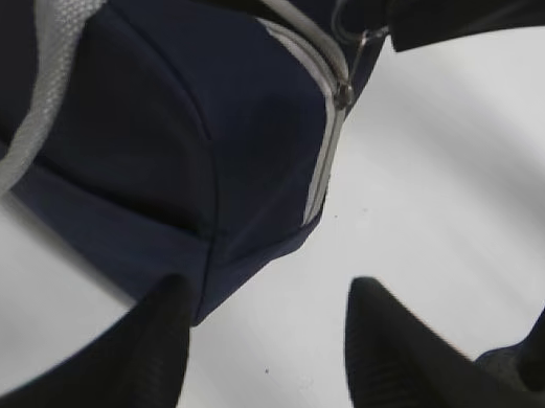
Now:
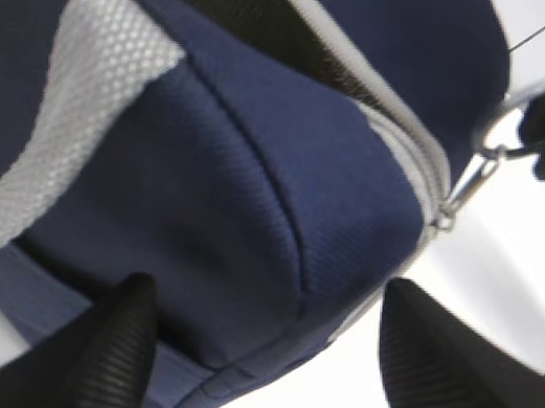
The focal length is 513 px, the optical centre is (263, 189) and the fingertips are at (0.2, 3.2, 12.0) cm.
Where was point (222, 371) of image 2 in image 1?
[214, 239]
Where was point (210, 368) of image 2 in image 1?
[207, 239]
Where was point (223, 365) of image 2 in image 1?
[212, 233]
